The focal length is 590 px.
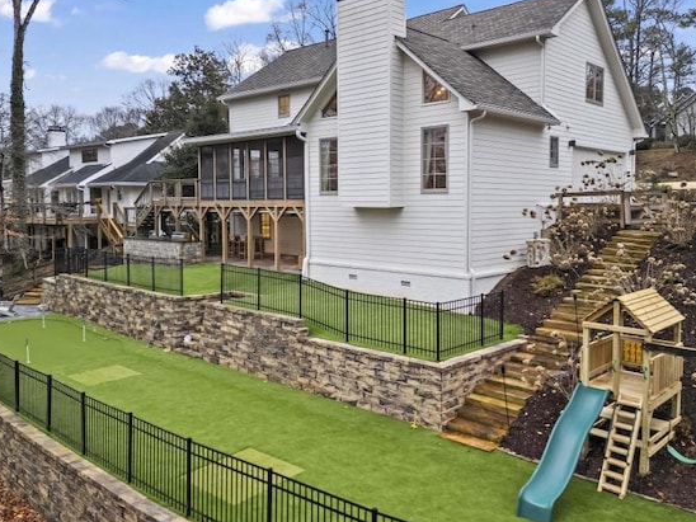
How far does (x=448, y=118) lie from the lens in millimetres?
15053

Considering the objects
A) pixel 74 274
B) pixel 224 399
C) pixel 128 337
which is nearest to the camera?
pixel 224 399

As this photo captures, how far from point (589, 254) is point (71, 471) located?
12.0 m

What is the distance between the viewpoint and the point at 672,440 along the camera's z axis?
29.0 feet

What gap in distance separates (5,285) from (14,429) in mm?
18917

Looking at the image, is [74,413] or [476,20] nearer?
[74,413]

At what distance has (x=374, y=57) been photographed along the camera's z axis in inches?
622

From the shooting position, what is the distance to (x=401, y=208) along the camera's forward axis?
16.2 meters

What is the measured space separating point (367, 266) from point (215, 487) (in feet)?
31.5

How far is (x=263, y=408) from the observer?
38.8 feet

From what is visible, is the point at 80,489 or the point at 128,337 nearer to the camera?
the point at 80,489

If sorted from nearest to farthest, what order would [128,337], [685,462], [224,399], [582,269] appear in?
[685,462] < [224,399] < [582,269] < [128,337]

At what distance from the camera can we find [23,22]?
2670 centimetres

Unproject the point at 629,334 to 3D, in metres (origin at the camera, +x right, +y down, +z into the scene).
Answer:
(4.00, 1.05, 8.44)

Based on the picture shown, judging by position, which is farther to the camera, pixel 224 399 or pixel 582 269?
pixel 582 269

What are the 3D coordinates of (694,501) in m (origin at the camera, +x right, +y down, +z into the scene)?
(4.52, 3.14, 7.77)

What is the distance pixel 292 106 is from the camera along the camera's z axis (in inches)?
923

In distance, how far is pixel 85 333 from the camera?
1868 cm

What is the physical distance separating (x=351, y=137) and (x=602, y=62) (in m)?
9.63

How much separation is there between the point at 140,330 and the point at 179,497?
10.4 metres

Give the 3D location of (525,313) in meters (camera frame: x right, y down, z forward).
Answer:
(4.08, 1.20, 13.69)

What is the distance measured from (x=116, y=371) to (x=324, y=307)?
5.26 metres

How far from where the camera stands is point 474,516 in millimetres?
7613
